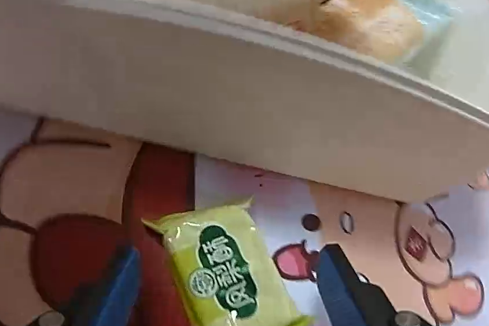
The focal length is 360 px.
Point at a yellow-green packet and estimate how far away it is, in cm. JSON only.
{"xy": [241, 309], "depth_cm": 13.3}
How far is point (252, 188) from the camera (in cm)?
17.1
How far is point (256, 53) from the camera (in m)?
0.10
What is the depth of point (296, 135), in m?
0.14
